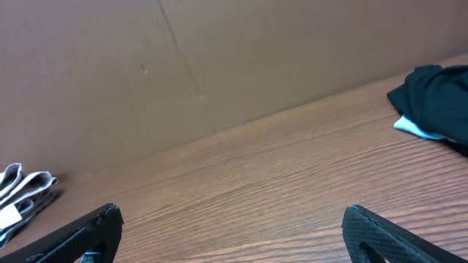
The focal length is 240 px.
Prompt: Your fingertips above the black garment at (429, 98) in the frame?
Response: no

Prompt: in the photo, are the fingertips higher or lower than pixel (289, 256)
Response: higher

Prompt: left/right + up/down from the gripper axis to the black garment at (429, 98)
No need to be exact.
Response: 31 cm to the right; 4 cm down

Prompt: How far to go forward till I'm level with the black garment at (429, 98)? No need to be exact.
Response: 29 cm

